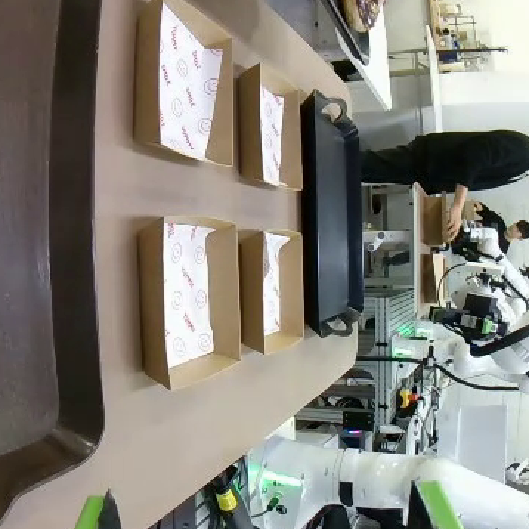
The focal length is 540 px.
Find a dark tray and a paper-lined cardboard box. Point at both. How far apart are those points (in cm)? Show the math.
Dark tray: at (333, 217), depth ≈ 92.1 cm
Paper-lined cardboard box: at (260, 115), depth ≈ 58.9 cm
Offset across the image ≈ 12.5 cm
Depth offset = 92.1 - 58.9 = 33.2 cm
Distance = √(offset across the image² + depth offset²) = √(12.5² + 33.2²) = 35.5 cm
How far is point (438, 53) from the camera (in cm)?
335.9
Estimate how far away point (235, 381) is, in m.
0.605
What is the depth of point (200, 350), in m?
0.528
